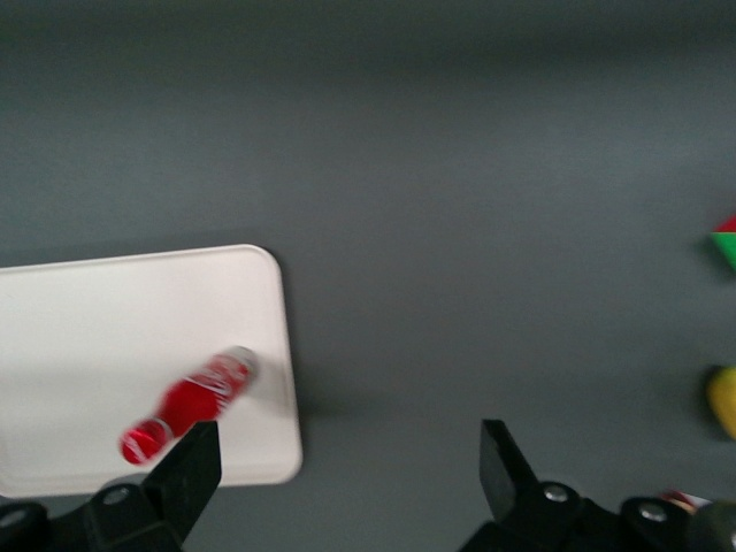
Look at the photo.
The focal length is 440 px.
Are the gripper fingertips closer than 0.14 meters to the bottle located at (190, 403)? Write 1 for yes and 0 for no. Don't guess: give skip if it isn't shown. 0
